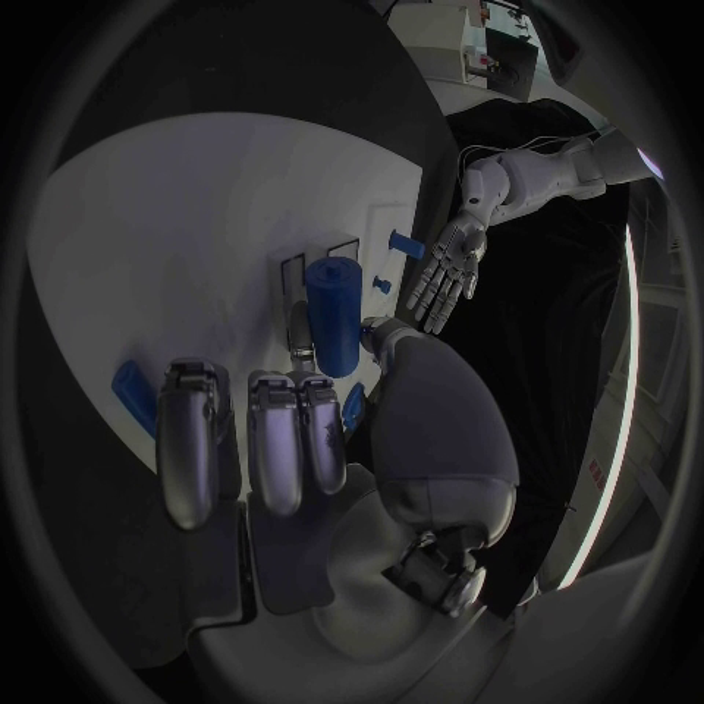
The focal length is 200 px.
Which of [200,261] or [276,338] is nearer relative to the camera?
[200,261]

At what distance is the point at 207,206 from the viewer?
0.066 meters

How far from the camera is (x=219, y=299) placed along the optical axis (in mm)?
89

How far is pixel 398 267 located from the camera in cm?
29.1

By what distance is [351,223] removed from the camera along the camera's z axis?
0.517 feet

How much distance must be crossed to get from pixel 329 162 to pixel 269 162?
49mm

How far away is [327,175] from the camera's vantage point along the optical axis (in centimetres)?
11.5

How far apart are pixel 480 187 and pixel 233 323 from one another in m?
0.411

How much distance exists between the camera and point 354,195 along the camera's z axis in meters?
0.146

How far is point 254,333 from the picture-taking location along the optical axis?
118 millimetres

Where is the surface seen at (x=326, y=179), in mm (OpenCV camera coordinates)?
(-14, -94, 116)

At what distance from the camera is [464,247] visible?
0.970 ft

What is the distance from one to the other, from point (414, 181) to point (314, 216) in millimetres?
203

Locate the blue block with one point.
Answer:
(333, 311)

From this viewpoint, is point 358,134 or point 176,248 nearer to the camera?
point 176,248

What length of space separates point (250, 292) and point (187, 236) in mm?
45

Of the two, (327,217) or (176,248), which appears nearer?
(176,248)

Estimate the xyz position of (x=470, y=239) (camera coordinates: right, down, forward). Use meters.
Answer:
(0.218, -0.158, 0.288)
